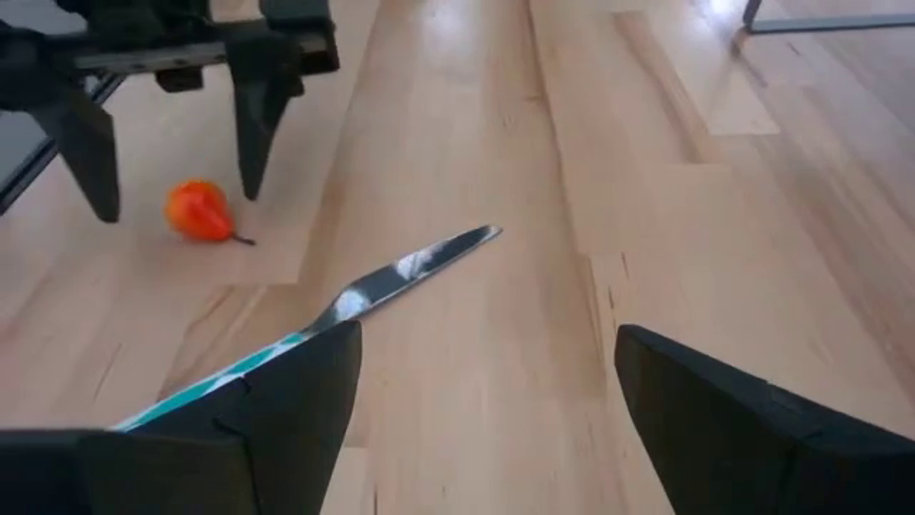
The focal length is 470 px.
measured fingertip distance to the knife at pixel (395,278): 123 mm
sideways move to the small orange fruit: 143 mm left
the small orange fruit approach-axis distance ahead of gripper: 137 mm
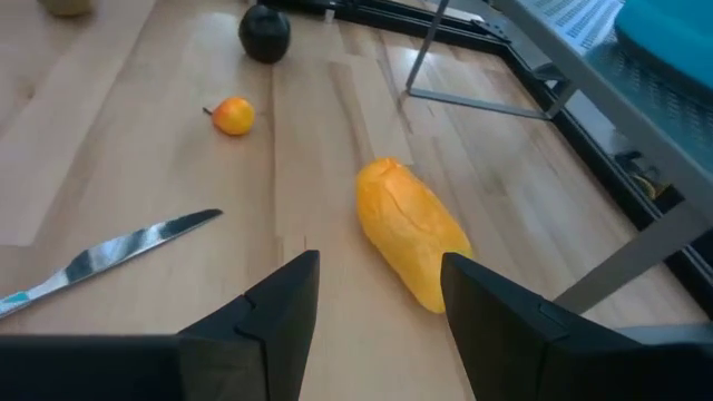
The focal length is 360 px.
measured fingertip distance to the knife at pixel (115,251): 187 mm
sideways move to the oblong yellow-orange fruit at pixel (409,226): 26 mm right
the oblong yellow-orange fruit at pixel (409,226) approach-axis distance ahead of gripper: 120 mm
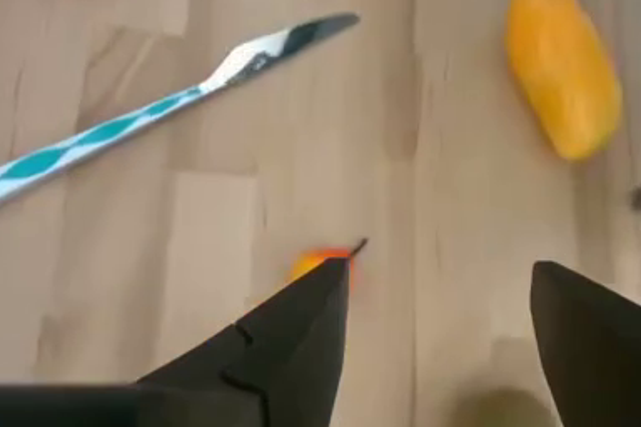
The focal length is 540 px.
measured fingertip distance to the oblong yellow-orange fruit at pixel (558,55): 256 mm
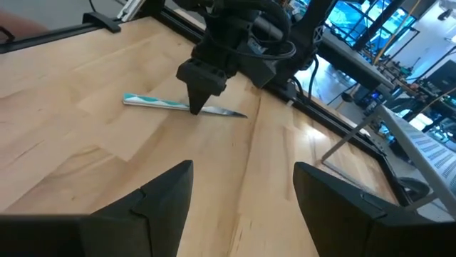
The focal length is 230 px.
measured fingertip distance to the teal-handled knife: 264 mm
